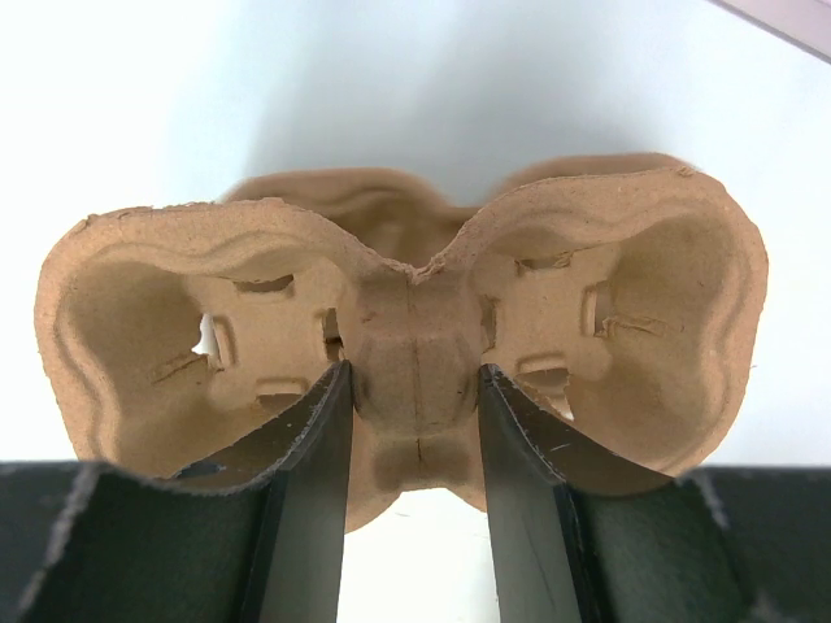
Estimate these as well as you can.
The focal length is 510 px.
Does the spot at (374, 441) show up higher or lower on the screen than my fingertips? Lower
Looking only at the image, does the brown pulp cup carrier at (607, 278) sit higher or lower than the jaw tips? Higher
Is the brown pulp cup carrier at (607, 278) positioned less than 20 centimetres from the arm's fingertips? Yep
